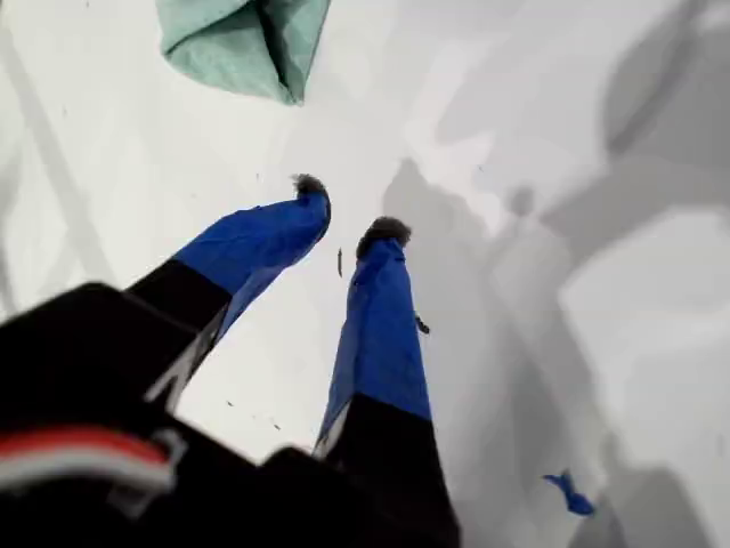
**Say the depth of point (x=201, y=179).
A: 409mm
B: 259mm**
B

**Depth check: which is nearer the camera, point (x=294, y=387) or point (x=465, y=458)?
A: point (x=294, y=387)
B: point (x=465, y=458)**
B

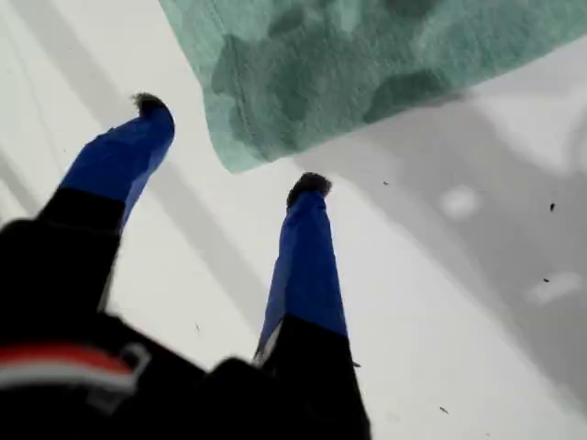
**Say the depth of point (x=417, y=258).
A: 174mm
B: 111mm**
A

**Depth check: which is nearer the camera, point (x=576, y=100) or point (x=451, y=194)?
A: point (x=576, y=100)
B: point (x=451, y=194)**
A

